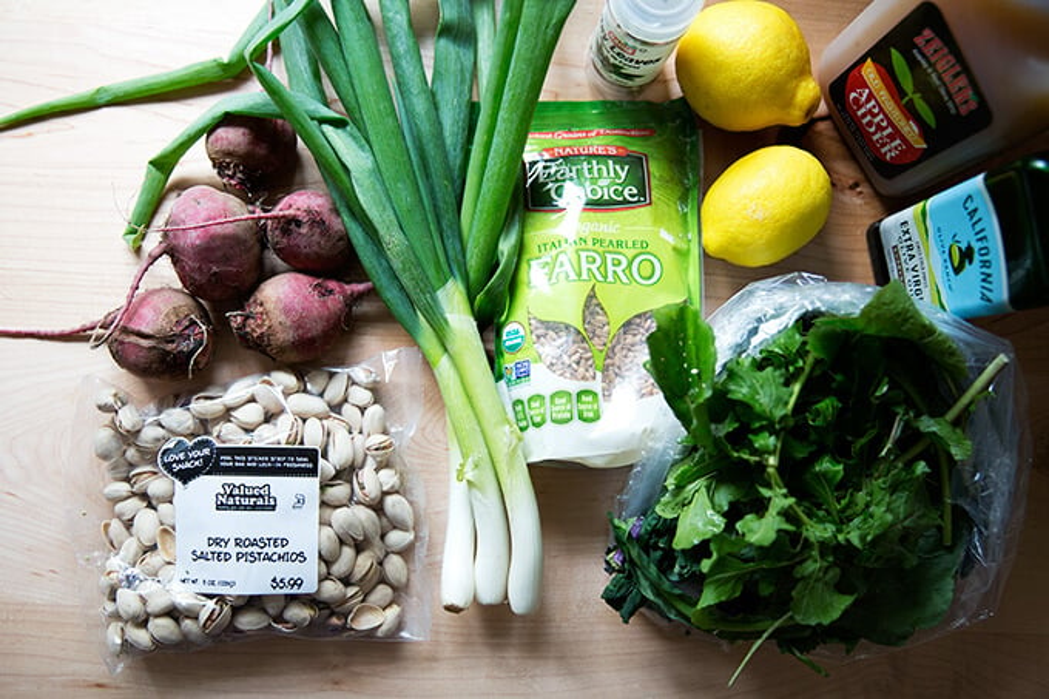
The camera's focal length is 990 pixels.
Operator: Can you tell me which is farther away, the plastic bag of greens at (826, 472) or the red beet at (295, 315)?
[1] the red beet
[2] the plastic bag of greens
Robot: 1
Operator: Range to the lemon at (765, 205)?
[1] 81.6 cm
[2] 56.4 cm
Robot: 2
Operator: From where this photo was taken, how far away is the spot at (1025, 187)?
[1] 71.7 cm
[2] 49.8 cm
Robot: 2
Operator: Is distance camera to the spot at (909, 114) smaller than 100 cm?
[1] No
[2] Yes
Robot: 2
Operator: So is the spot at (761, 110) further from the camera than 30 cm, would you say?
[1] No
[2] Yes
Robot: 2
